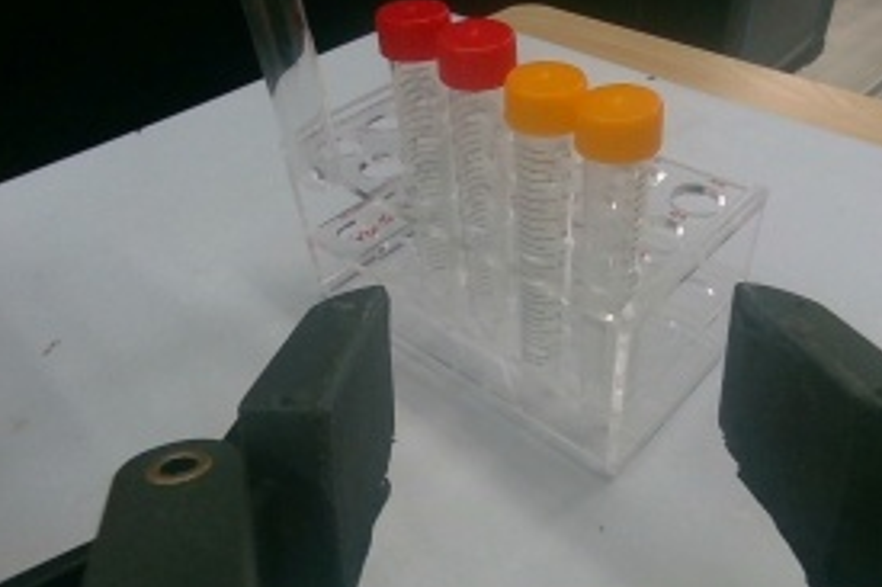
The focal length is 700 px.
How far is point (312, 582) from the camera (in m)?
0.077
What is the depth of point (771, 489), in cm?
9.1
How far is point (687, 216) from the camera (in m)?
0.215
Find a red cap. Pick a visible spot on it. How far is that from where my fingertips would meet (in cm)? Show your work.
Where the fingertips would meet: pixel (564, 386), depth ≈ 11.2 cm
Red cap: pixel (412, 17), depth ≈ 18.8 cm
Ahead = object depth - fingertip depth = 18.8 - 11.2 = 7.6 cm
Right of the fingertips ≈ -3.5 cm
Down from the fingertips ≈ -9.5 cm
Distance = √(ahead² + right² + down²) = √(7.6² + (-3.5)² + (-9.5)²) = 12.7 cm
